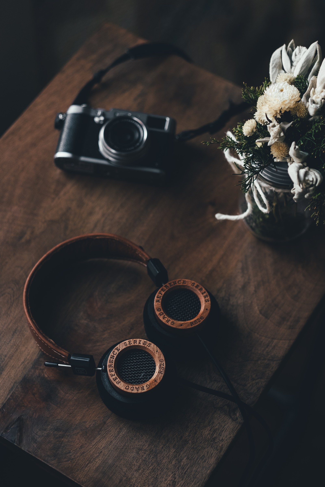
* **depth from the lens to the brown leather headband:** 575 mm
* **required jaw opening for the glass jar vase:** 74 mm
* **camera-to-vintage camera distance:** 615 mm
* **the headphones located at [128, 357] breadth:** 166 mm
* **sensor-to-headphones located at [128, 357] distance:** 493 mm
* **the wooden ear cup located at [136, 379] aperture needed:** 65 mm
